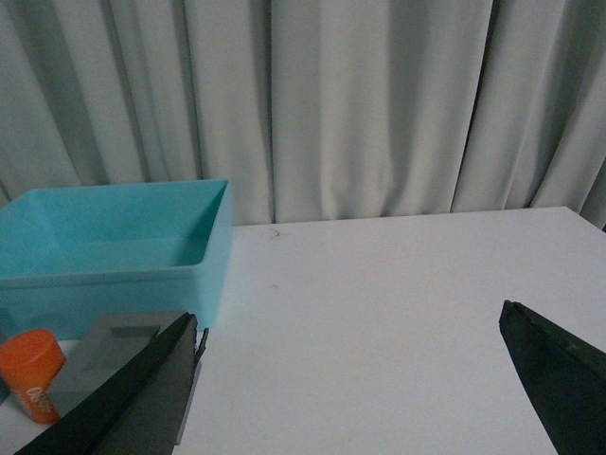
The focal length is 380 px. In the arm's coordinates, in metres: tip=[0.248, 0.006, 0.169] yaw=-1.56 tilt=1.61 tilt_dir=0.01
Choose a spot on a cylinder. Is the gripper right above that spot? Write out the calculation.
Cylinder: pixel (30, 373)
Going straight down, the gripper lands: below the picture
Error right in the picture ~ -0.255 m
Error up in the picture ~ 0.155 m
Picture right, in the arm's axes = (cos(yaw), sin(yaw)) = (cos(-1.56), sin(-1.56)) = (0.011, -1.000)
Picture up, in the arm's axes = (-sin(yaw), cos(yaw)) = (1.000, 0.011)
Move = error right * picture right + error up * picture up = -0.255 * (0.011, -1.000) + 0.155 * (1.000, 0.011) = (0.152, 0.257) m
Target = tip + move = (0.248, 0.006) + (0.152, 0.257) = (0.400, 0.263) m
Length of the move = sqrt(0.152**2 + 0.257**2) = 0.299 m
Lined up (within 0.02 m)? 0.299 >= 0.02, so no
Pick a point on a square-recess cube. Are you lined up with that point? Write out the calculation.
Square-recess cube: pixel (109, 350)
Going straight down, the gripper lands: below the picture
Error right in the picture ~ -0.196 m
Error up in the picture ~ 0.179 m
Picture right, in the arm's axes = (cos(yaw), sin(yaw)) = (cos(-1.56), sin(-1.56)) = (0.011, -1.000)
Picture up, in the arm's axes = (-sin(yaw), cos(yaw)) = (1.000, 0.011)
Move = error right * picture right + error up * picture up = -0.196 * (0.011, -1.000) + 0.179 * (1.000, 0.011) = (0.177, 0.198) m
Target = tip + move = (0.248, 0.006) + (0.177, 0.198) = (0.425, 0.204) m
Length of the move = sqrt(0.177**2 + 0.198**2) = 0.266 m
Lined up (within 0.02 m)? 0.266 >= 0.02, so no
